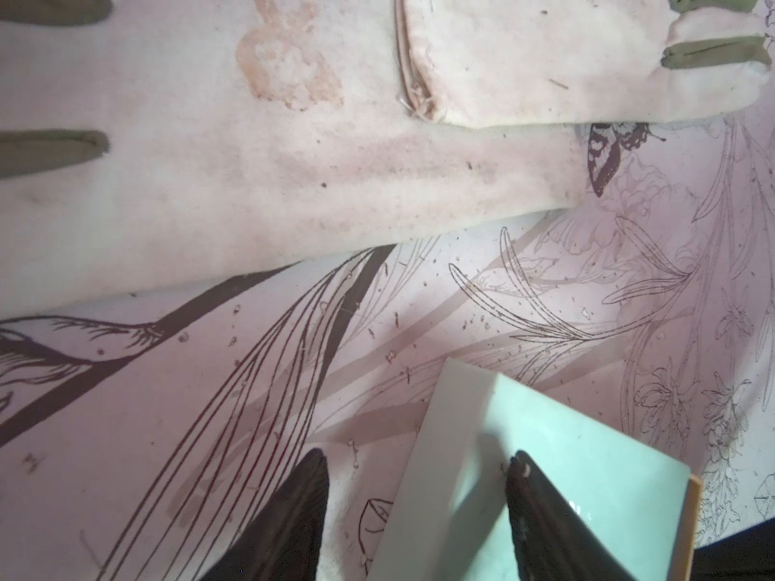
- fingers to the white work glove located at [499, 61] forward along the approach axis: 9.3 cm
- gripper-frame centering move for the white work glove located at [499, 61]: 3.3 cm right, 10.4 cm up
